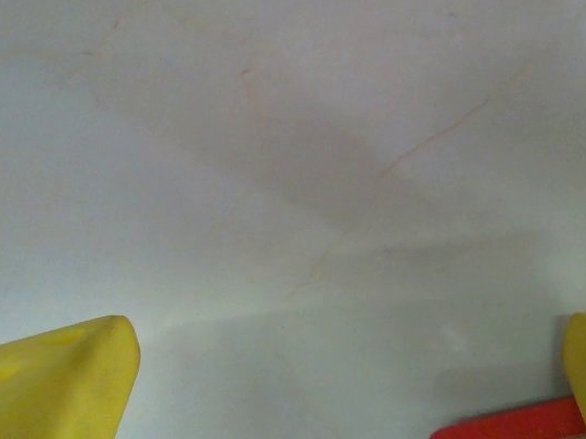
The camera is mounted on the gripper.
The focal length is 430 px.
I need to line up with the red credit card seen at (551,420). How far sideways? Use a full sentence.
The lateral offset of the red credit card seen at (551,420) from the gripper fingertips is 4.7cm to the right.

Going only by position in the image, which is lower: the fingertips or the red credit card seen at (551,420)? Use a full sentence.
In the image, the red credit card seen at (551,420) appears lower than the fingertips.

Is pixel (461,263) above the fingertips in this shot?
Yes.

